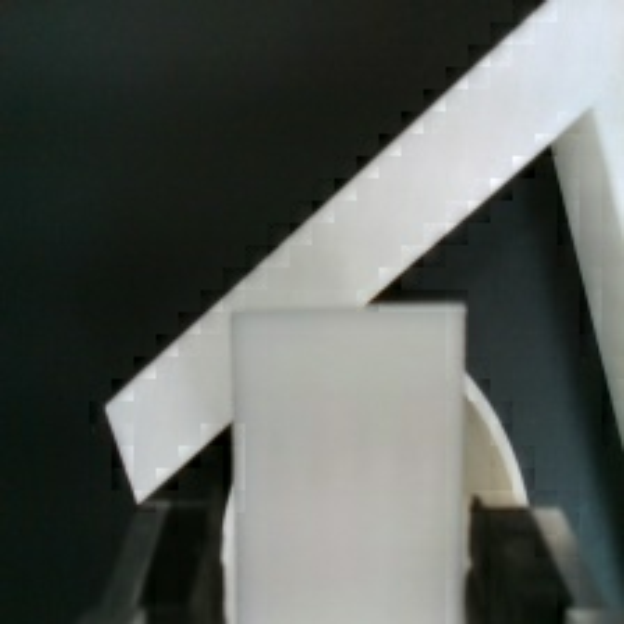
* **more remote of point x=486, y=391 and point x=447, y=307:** Point x=486, y=391
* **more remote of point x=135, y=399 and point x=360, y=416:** Point x=135, y=399
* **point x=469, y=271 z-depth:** 15.9 cm
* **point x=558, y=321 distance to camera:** 15.9 cm
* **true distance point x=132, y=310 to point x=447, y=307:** 13.4 cm
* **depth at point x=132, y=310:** 16.5 cm
